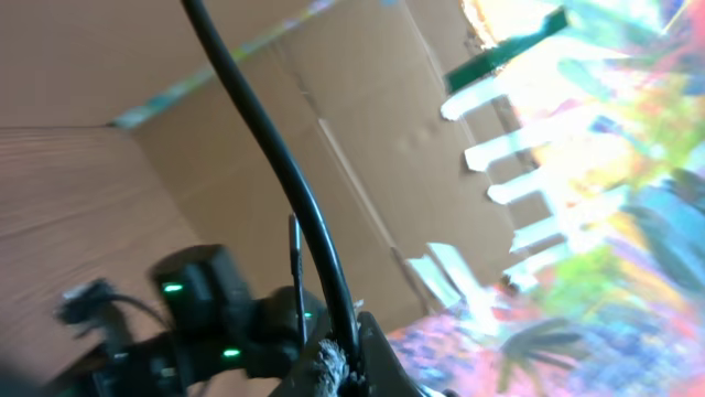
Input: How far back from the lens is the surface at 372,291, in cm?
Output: 97.3 centimetres
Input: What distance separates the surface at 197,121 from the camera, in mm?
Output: 881 millimetres
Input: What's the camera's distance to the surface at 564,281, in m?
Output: 0.957 metres
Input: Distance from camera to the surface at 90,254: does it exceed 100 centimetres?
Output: no
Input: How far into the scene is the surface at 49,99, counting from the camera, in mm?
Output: 588 millimetres
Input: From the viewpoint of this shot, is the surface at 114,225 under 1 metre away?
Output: yes
